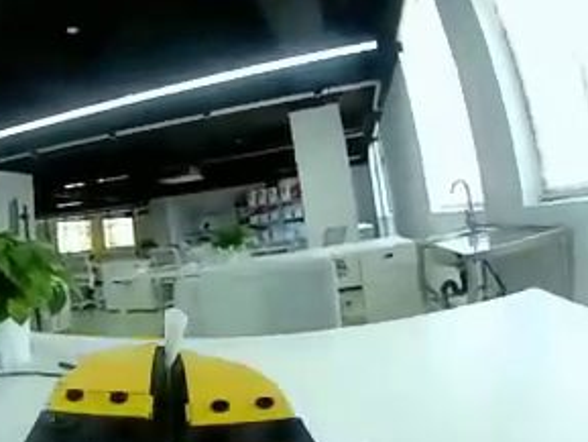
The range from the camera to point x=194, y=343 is 1.0 m.
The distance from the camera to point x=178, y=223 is 5.0 m.
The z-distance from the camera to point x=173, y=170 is 5.0 m.
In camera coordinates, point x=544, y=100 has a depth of 1.6 m.
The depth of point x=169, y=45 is 3.3 m.
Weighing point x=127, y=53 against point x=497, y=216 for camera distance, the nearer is point x=497, y=216.
